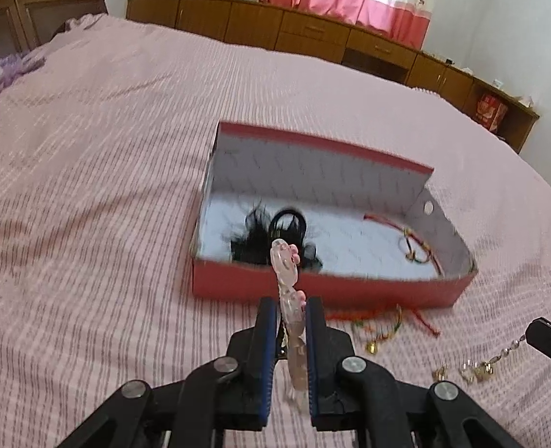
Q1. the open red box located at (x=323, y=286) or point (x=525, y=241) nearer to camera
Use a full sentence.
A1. Of the open red box located at (x=323, y=286) and point (x=525, y=241), the shallower in depth is the open red box located at (x=323, y=286).

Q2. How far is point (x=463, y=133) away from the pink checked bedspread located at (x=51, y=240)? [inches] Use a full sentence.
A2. A string stretched from point (x=463, y=133) to the pink checked bedspread located at (x=51, y=240) would measure 45.5 inches.

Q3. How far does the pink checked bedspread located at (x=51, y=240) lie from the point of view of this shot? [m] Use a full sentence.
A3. The distance between the lens and the pink checked bedspread located at (x=51, y=240) is 0.219 metres.

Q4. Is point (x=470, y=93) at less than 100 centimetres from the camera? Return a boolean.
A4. false

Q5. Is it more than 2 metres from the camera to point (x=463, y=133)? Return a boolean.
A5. false

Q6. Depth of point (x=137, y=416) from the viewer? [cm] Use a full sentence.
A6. Point (x=137, y=416) lies at roughly 5.5 centimetres from the camera.

